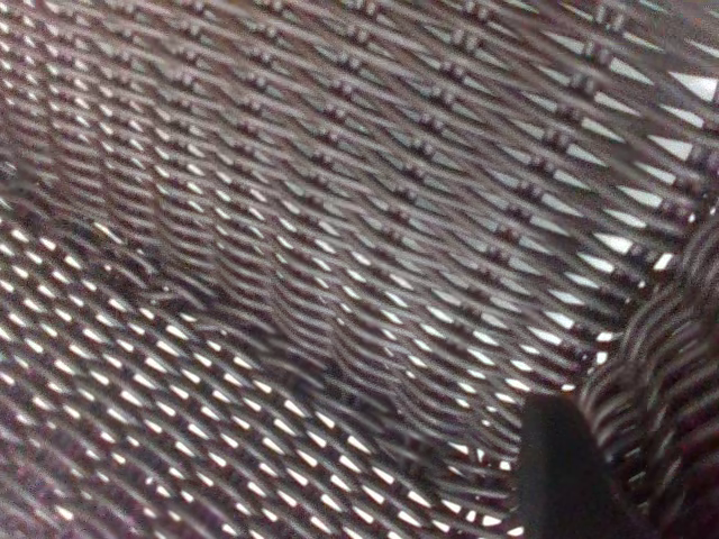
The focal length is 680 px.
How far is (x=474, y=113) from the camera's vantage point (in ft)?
0.613

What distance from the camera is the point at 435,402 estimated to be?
21.2cm

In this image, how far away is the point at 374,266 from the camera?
0.690 feet

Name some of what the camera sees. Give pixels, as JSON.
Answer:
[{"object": "basket", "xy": [338, 225]}]

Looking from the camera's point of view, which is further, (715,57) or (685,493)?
(715,57)

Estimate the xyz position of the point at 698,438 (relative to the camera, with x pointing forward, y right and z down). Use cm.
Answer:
(12.0, 6.0, 2.9)

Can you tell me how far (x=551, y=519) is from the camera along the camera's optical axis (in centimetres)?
8.7

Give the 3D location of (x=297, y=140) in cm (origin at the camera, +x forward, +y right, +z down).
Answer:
(21.1, -1.7, -4.2)

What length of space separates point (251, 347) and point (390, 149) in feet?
0.275

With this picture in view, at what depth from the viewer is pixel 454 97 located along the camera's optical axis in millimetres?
189

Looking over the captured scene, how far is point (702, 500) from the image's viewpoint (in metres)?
0.118

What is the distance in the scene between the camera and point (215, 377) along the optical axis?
22.6 cm

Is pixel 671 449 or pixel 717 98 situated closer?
pixel 671 449

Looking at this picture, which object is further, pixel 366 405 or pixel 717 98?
pixel 366 405

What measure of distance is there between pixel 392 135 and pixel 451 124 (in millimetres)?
18

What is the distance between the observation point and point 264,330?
0.235 metres
